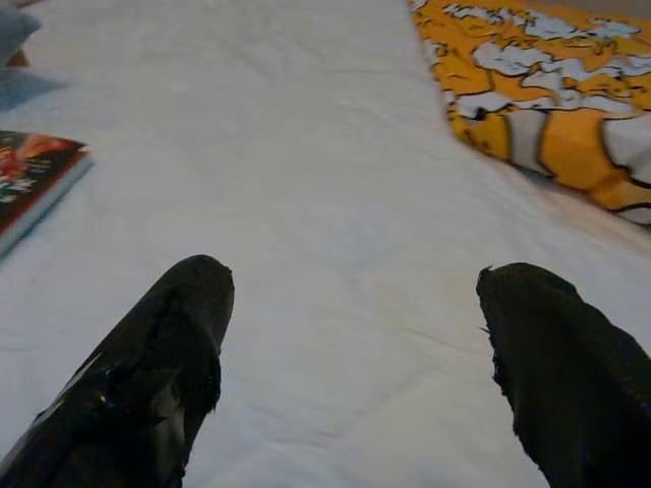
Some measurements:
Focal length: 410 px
Operator: Give the depth of the bed near (304, 153) relative to the camera.
Robot: Maybe 0.451 m.
Operator: Tell me the distance from the viewpoint to the point at (609, 109).
Robot: The camera is 0.569 m from the point at (609, 109).
Operator: Could you check which is nearer to the camera, the point at (585, 276) or the point at (67, 391)?
Robot: The point at (67, 391).
Operator: Camera-to-point at (145, 360) range?
Robot: Somewhere near 0.064 m.
Operator: What's the camera depth reading for the point at (414, 374)?
Robot: The point at (414, 374) sits about 0.268 m away.
